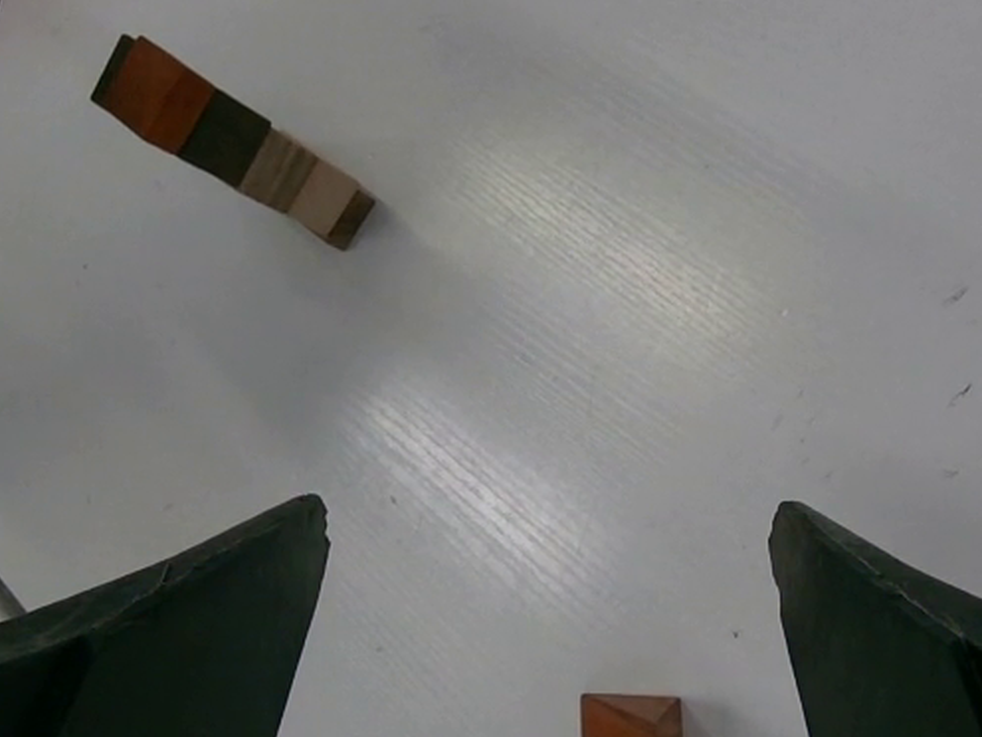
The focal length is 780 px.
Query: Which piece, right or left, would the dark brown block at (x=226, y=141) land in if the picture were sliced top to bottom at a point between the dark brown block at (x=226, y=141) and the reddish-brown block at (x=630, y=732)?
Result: left
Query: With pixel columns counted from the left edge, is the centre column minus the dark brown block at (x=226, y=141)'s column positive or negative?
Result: positive
